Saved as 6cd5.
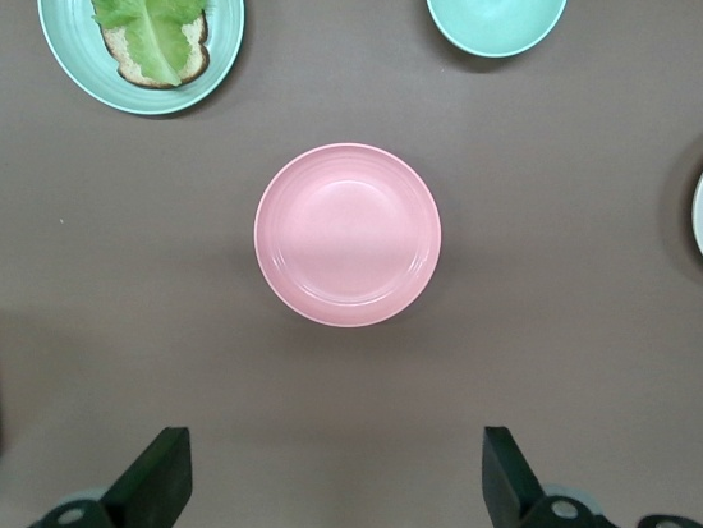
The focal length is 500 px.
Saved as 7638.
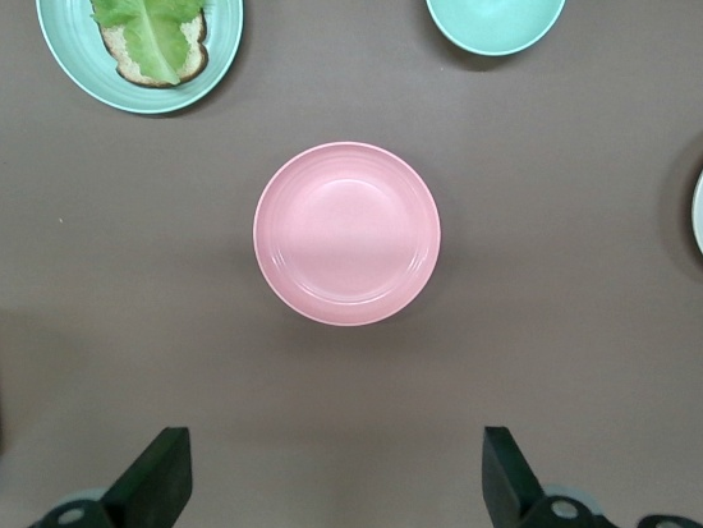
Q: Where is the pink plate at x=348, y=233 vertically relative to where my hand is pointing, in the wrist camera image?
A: 4.8 cm up
